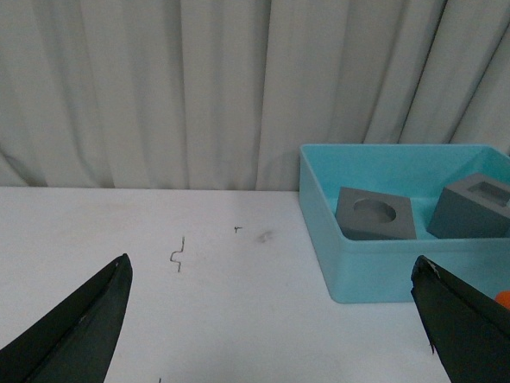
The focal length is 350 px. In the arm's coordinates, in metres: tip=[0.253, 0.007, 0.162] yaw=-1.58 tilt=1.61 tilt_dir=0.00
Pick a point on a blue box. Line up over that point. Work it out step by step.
Blue box: at (371, 271)
Spot straight below the gripper: below the picture
Offset right in the picture ≈ 0.149 m
Offset up in the picture ≈ 0.211 m
Picture right, in the arm's axes = (cos(yaw), sin(yaw)) = (cos(-1.58), sin(-1.58)) = (-0.009, -1.000)
Picture up, in the arm's axes = (-sin(yaw), cos(yaw)) = (1.000, -0.009)
Move = offset right * picture right + offset up * picture up = 0.149 * (-0.009, -1.000) + 0.211 * (1.000, -0.009) = (0.210, -0.151) m
Goal = tip + move = (0.253, 0.007) + (0.210, -0.151) = (0.463, -0.144) m
Length of the move = sqrt(0.210^2 + (-0.151)^2) = 0.259 m
Already lined up (within 0.02 m)? 0.259 >= 0.02, so no
